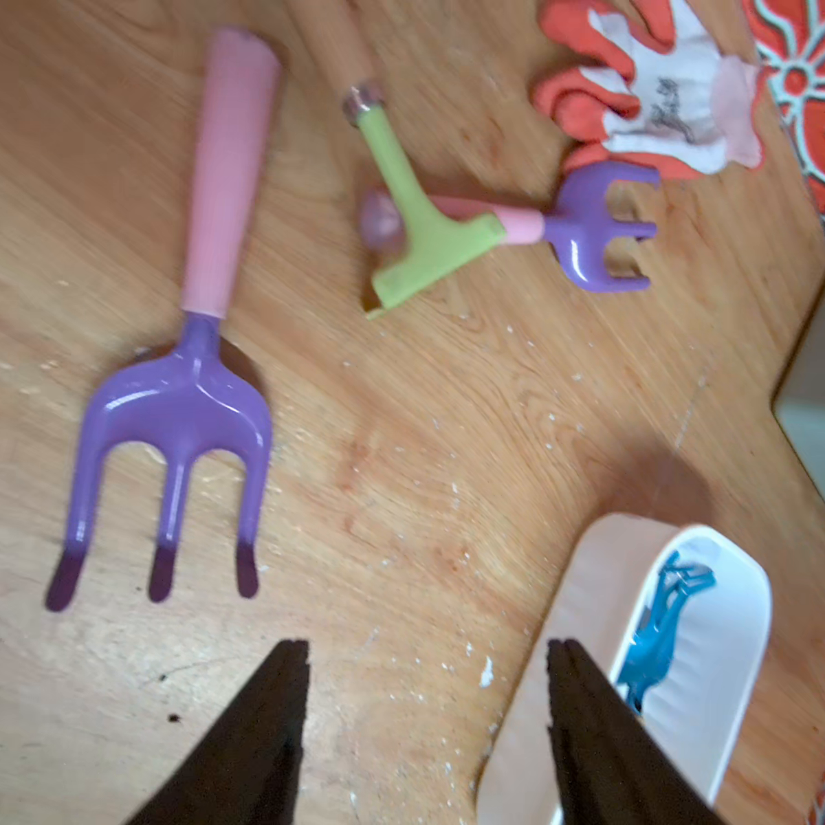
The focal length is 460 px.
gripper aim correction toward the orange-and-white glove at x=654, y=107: Right 6.0 in, then up 4.4 in
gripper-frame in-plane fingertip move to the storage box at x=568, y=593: Right 3.8 in, then down 6.2 in
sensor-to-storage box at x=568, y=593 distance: 12.1 in
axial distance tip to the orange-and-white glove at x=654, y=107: 11.3 in
